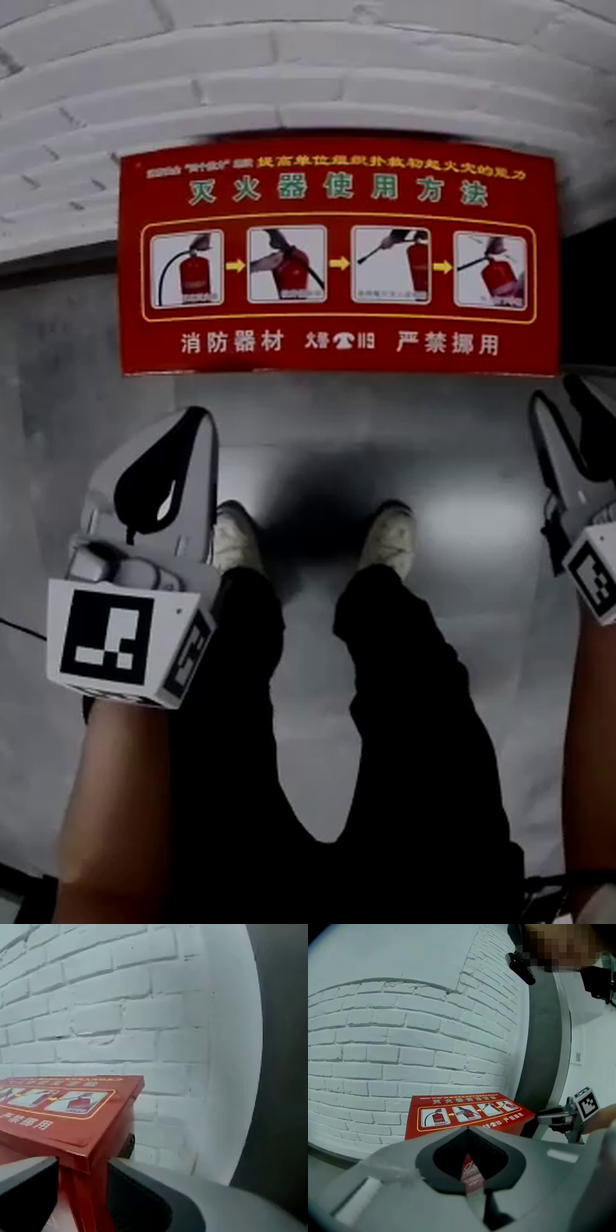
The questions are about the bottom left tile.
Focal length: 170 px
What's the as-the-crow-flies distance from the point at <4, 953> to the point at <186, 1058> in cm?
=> 57.8 cm
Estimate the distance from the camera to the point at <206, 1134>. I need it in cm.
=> 34.0 cm
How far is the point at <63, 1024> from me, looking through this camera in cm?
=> 32.7 cm
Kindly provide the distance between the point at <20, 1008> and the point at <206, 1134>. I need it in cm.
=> 53.9 cm
